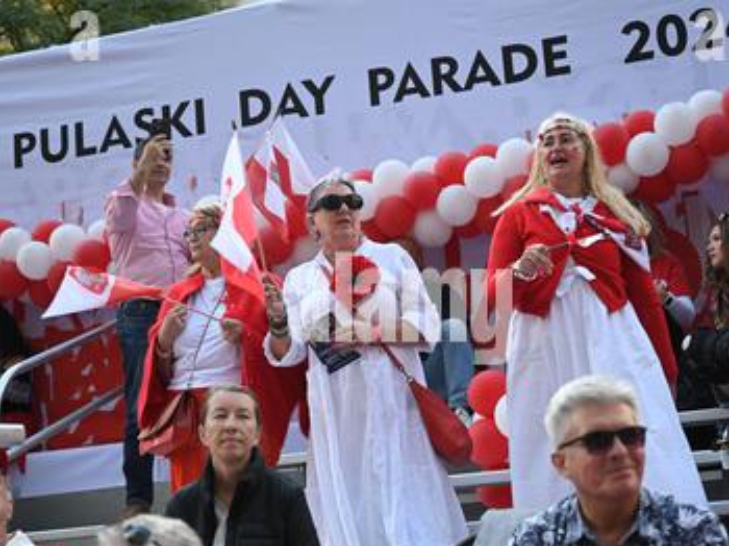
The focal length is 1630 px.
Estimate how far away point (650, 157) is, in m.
7.797
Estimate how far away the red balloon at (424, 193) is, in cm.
825.8
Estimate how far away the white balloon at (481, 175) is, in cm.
807.0
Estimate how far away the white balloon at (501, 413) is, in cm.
695.3
